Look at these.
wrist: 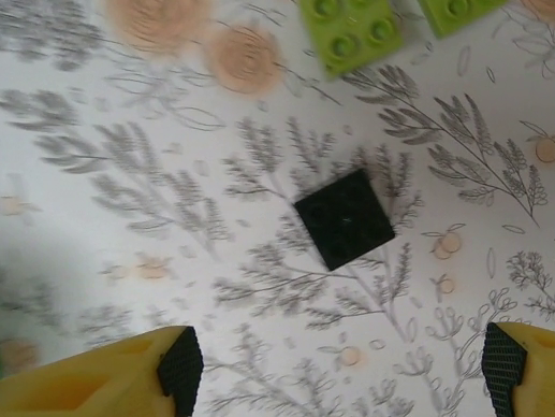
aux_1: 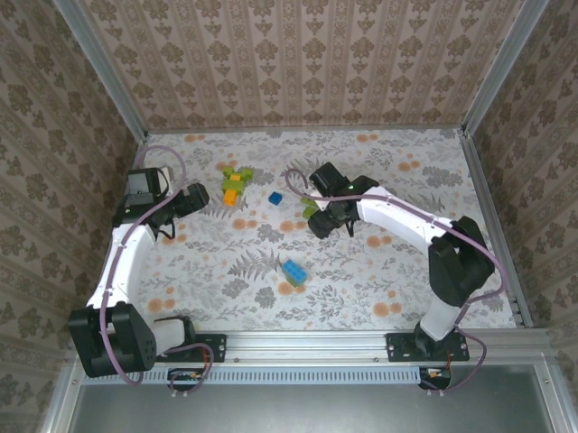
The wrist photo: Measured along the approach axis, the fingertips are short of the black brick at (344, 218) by 7 centimeters.
